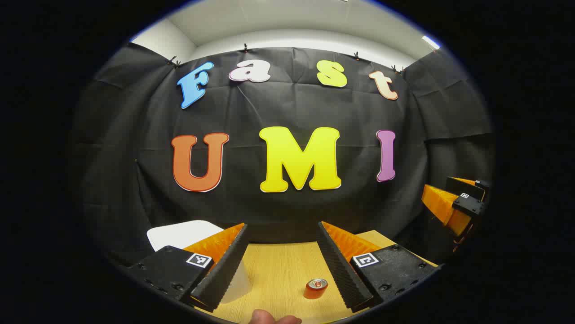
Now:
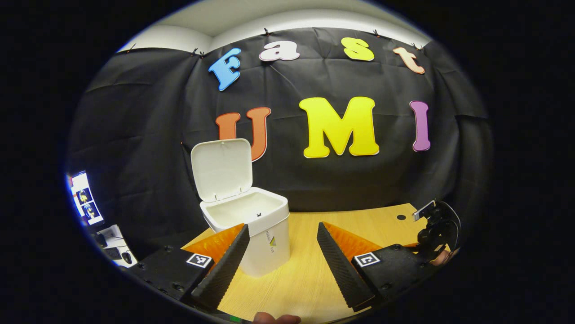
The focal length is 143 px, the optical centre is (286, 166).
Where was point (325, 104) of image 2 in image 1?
[287, 134]
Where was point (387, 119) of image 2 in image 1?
[351, 151]
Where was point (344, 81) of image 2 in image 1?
[310, 109]
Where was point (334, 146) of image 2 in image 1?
[293, 180]
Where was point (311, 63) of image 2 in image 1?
[280, 87]
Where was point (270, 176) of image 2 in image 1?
[223, 208]
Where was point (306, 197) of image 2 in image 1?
[263, 230]
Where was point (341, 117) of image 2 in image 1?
[303, 149]
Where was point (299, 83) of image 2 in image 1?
[263, 109]
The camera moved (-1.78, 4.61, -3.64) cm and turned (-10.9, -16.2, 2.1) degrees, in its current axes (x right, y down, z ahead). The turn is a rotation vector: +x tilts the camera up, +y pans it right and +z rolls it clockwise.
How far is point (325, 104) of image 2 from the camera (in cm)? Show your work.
Match in image 1: (287, 134)
Lens distortion: too large to triangulate
Depth ≈ 56.1 cm
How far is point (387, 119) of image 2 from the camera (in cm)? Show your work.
Match in image 1: (351, 151)
Lens distortion: too large to triangulate
Depth ≈ 50.2 cm
